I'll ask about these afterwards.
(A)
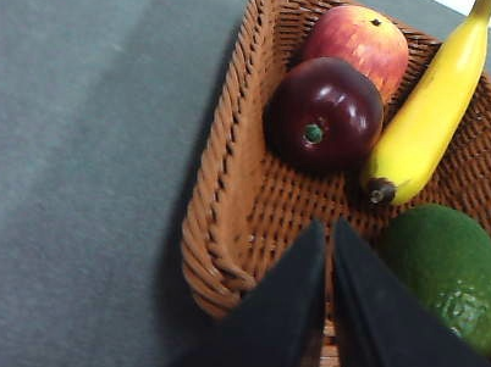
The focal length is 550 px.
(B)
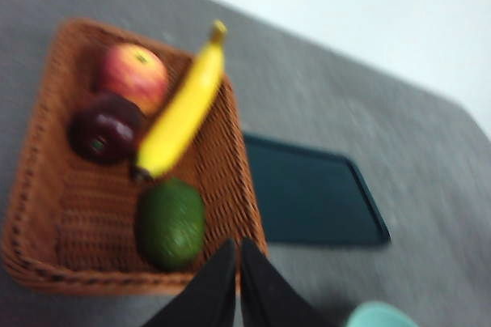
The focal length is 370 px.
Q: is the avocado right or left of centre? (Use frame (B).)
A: Left.
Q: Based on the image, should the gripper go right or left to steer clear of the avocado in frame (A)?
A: Left.
